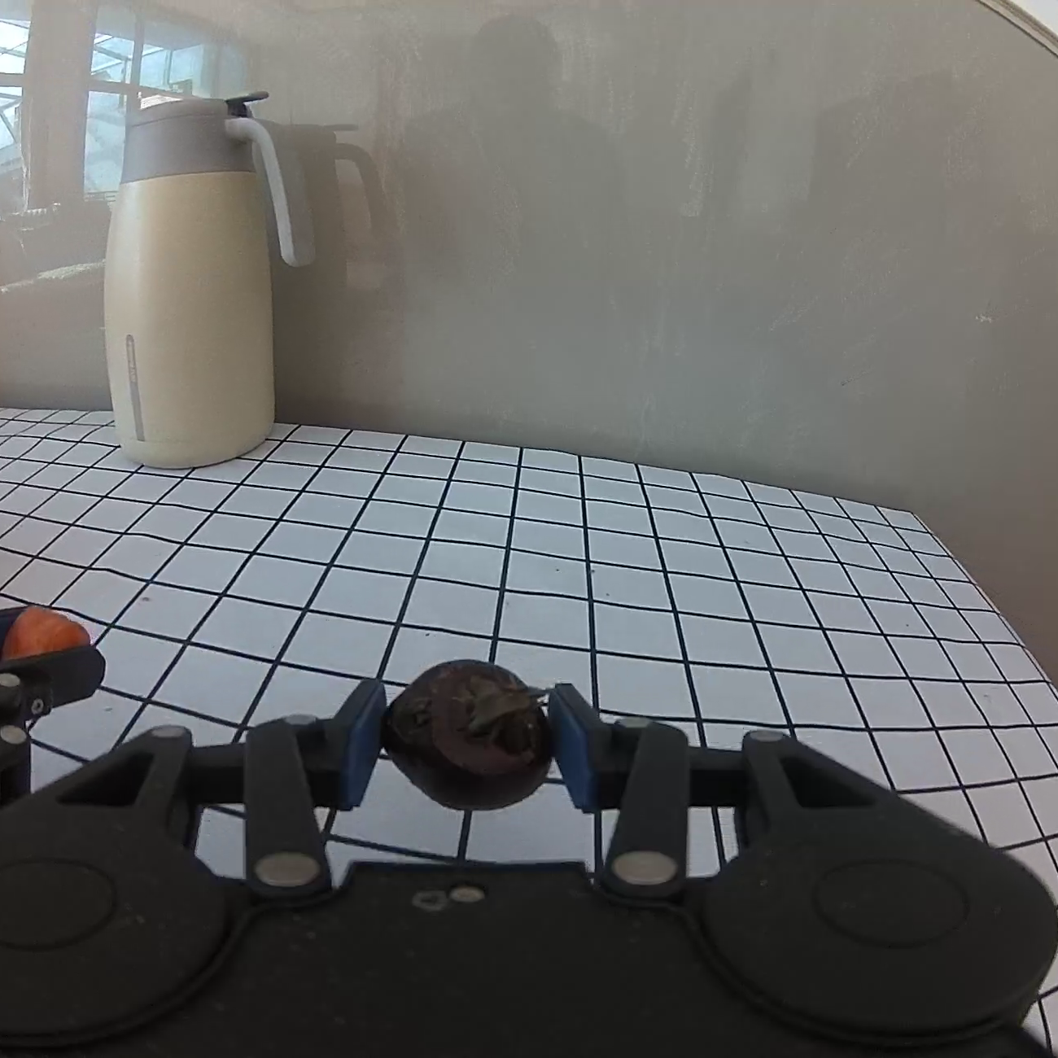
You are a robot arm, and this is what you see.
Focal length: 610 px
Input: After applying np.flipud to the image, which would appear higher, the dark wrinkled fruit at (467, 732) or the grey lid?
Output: the dark wrinkled fruit
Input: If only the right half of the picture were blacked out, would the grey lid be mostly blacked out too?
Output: no
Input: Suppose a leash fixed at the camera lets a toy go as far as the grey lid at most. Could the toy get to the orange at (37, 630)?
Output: yes
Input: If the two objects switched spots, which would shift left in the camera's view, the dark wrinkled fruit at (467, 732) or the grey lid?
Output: the dark wrinkled fruit
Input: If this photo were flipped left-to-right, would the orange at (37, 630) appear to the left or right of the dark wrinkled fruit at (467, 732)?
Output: right
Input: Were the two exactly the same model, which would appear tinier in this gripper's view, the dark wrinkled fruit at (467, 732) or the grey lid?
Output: the grey lid
